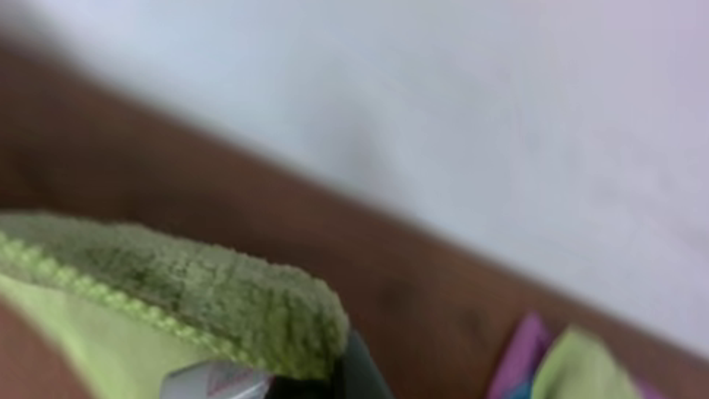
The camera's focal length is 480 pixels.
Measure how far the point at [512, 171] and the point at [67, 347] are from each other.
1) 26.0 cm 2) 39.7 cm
2) 39.7 cm

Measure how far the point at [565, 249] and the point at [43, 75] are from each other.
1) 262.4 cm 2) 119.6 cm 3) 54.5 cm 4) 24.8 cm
3) 54.5 cm

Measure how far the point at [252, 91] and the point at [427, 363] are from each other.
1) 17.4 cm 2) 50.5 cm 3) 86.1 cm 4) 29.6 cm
4) 29.6 cm

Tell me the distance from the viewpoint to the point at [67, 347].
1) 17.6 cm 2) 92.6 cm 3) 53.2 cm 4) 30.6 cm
4) 30.6 cm

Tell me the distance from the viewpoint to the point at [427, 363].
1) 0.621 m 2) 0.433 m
2) 0.433 m

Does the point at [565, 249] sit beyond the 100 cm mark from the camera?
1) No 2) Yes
1) No

